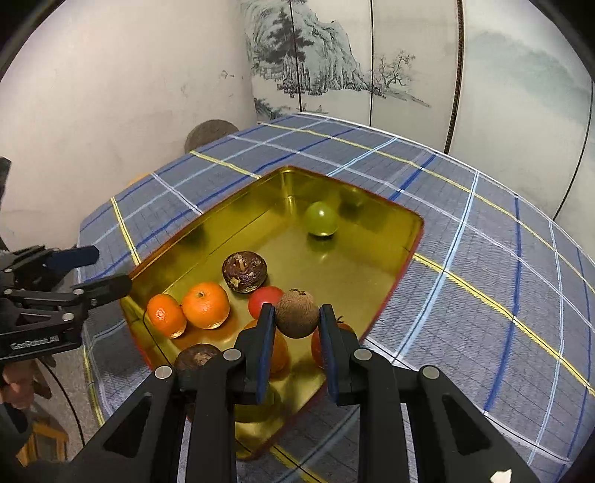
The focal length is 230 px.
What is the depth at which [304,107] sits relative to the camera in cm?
121.8

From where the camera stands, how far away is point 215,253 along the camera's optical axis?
23.7 centimetres

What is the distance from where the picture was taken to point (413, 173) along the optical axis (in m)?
0.335

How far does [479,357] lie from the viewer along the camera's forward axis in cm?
13.5

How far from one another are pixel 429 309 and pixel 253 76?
1.799m

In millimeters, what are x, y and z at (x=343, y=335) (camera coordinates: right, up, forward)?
(21, -35, 92)

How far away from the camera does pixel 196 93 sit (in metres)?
1.211

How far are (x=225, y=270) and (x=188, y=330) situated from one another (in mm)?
65

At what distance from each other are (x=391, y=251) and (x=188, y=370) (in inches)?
8.29

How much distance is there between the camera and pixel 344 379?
2.71 inches

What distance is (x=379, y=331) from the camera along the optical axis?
16.9cm

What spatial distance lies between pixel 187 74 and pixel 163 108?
0.297 meters

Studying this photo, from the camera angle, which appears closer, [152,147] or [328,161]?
[328,161]

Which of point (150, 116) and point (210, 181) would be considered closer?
point (210, 181)

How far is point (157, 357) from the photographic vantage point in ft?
0.443

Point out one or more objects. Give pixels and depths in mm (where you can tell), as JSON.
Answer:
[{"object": "gold tin", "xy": [208, 238], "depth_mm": 225}, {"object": "green fruit", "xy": [321, 219], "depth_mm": 222}, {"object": "red tomato", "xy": [265, 299]}, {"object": "dark brown fruit", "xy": [244, 271], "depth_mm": 191}]

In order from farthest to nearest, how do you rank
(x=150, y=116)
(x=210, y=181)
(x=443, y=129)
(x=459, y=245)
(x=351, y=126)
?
(x=150, y=116) > (x=443, y=129) > (x=351, y=126) > (x=210, y=181) > (x=459, y=245)

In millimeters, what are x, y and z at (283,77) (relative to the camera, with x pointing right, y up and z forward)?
(-75, 1119, 1142)
